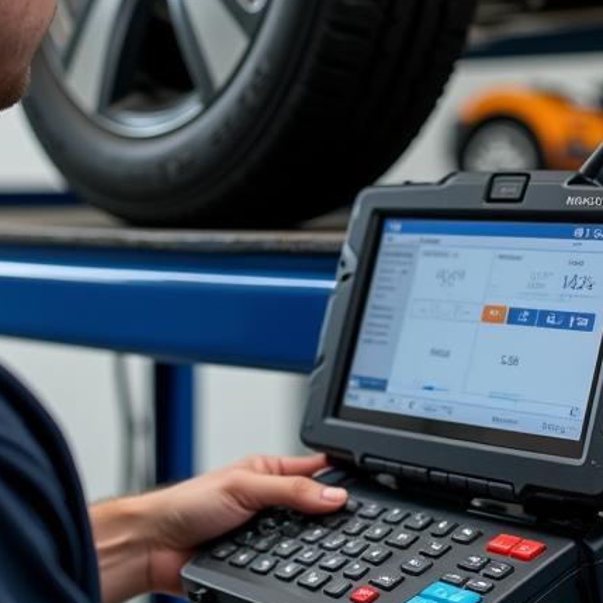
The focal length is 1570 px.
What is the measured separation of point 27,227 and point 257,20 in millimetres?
377

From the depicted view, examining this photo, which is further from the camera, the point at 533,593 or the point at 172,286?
the point at 172,286

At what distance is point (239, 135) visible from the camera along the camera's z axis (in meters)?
1.22

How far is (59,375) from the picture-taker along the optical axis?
522 cm

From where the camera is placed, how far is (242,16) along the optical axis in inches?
48.4

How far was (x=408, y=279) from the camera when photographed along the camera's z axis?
0.98m

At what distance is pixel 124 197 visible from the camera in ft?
4.46

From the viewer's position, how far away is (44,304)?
133 cm

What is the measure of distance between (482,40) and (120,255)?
6.57 feet

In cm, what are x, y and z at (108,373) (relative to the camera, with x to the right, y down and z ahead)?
(-66, 25, 540)

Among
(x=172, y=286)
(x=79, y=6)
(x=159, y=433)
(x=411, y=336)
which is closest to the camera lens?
(x=411, y=336)

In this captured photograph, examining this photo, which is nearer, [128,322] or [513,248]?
[513,248]

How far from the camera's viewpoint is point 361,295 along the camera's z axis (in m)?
1.00

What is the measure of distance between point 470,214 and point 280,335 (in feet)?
0.69

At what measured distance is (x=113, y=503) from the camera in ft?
3.66

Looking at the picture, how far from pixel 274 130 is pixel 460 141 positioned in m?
4.49

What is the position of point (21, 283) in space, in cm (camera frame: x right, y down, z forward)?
(-24, -2, 136)

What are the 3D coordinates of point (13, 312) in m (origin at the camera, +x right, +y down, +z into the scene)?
(-0.25, 0.01, 1.38)

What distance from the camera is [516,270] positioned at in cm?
91

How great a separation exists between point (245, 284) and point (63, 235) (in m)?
0.26

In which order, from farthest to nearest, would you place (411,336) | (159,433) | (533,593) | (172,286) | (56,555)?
(159,433), (172,286), (411,336), (533,593), (56,555)

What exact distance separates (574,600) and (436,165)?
5649 millimetres
